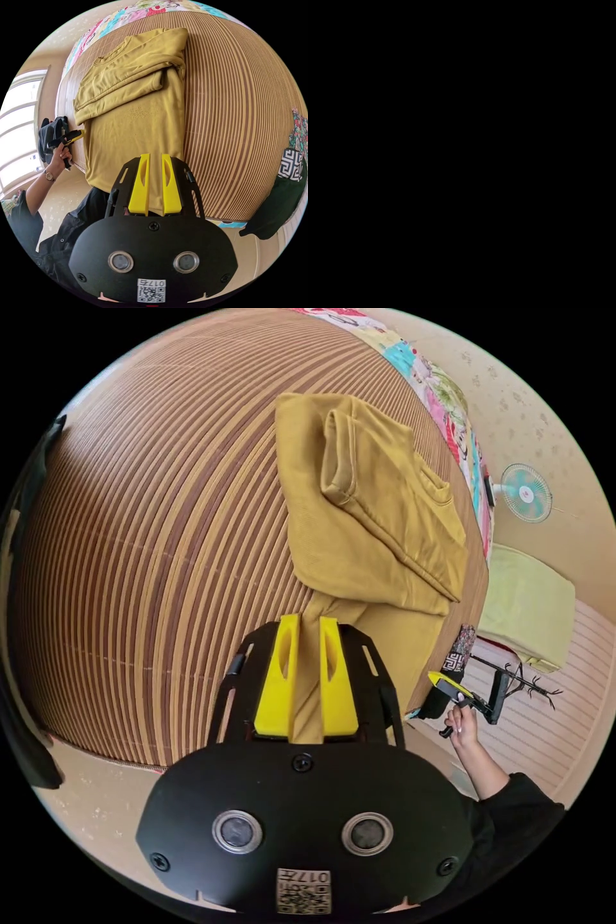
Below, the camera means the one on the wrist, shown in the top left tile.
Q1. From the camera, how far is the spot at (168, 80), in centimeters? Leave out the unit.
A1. 17.1

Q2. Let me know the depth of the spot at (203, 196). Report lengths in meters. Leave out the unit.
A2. 0.231

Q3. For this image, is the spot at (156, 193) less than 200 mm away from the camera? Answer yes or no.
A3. No

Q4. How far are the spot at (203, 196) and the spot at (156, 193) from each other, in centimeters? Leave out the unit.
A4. 14.6

